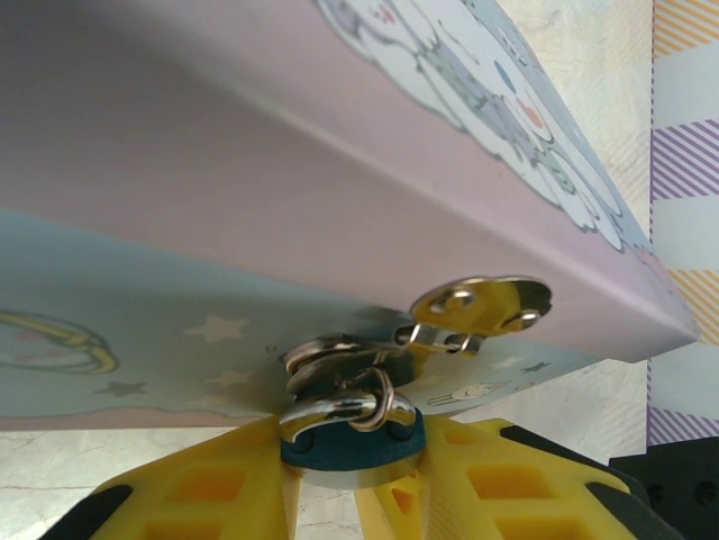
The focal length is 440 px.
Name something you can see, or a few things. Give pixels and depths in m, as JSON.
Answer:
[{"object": "dark blue padlock", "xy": [351, 440], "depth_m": 0.077}]

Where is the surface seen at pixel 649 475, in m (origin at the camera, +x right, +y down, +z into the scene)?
(0.090, 0.062, 0.132)

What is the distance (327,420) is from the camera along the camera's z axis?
0.073m

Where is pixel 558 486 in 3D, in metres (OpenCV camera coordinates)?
(0.029, 0.031, 0.062)

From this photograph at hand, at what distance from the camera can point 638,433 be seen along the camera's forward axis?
0.486 m

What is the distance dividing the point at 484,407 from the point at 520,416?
48mm

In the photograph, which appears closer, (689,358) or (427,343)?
(427,343)

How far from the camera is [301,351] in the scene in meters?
0.073

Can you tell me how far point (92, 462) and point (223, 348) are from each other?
0.093 meters

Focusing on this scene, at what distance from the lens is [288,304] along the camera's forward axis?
63mm

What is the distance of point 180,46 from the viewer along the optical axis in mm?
34

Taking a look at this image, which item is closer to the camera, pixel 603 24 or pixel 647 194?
pixel 603 24

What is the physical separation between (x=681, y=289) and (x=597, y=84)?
0.302m

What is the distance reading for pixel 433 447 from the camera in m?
0.076

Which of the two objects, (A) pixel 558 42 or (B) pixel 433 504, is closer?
(B) pixel 433 504

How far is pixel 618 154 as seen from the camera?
42.8cm

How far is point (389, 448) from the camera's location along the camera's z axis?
0.077m
